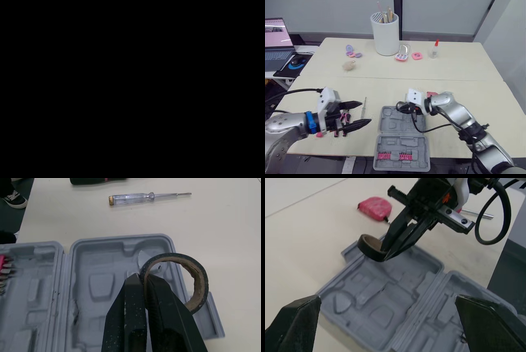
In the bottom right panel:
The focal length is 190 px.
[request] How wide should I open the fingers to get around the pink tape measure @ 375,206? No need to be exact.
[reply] The pink tape measure @ 375,206: about 7cm.
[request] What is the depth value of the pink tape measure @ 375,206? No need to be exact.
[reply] Around 40cm.
